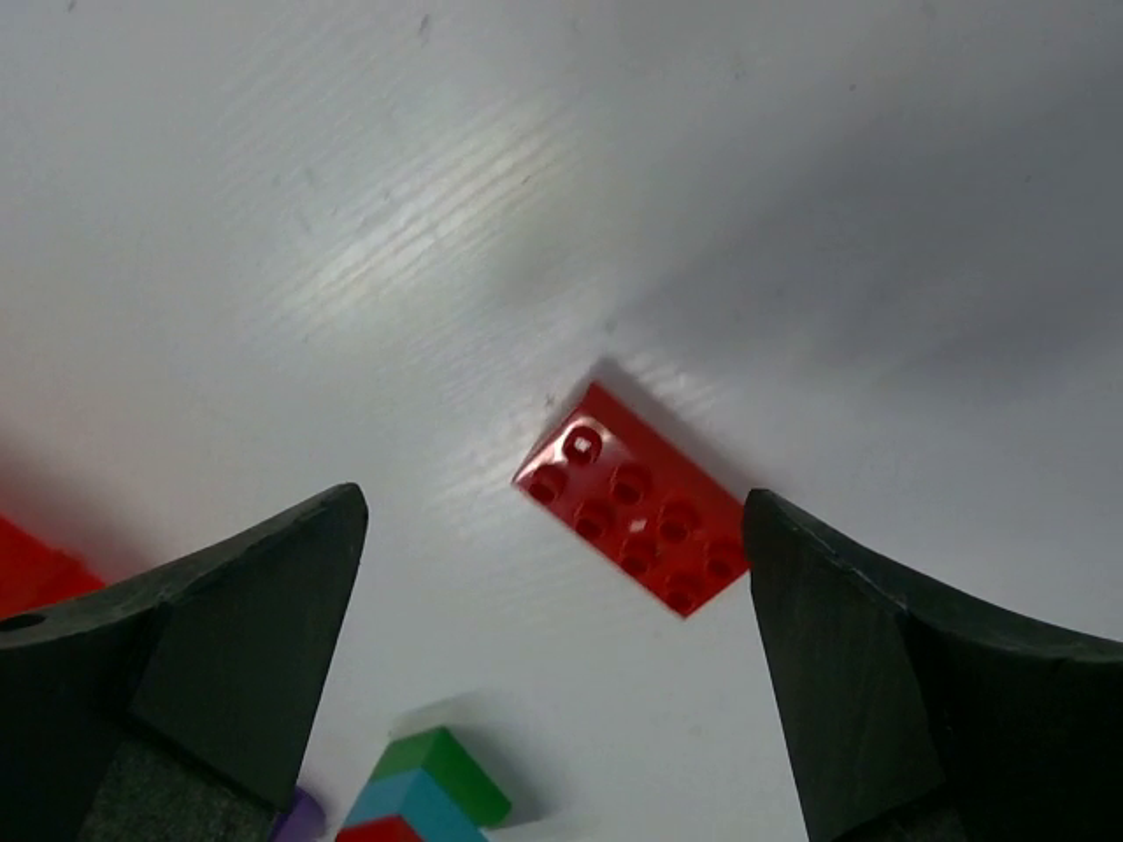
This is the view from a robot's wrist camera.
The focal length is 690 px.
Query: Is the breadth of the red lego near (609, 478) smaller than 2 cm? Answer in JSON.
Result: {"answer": false}
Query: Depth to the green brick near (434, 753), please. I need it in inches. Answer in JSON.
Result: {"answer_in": 10.2}
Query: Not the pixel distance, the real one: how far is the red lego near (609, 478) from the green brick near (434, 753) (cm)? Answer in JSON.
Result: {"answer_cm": 15.0}
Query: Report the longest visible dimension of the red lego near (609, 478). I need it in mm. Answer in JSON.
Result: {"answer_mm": 63}
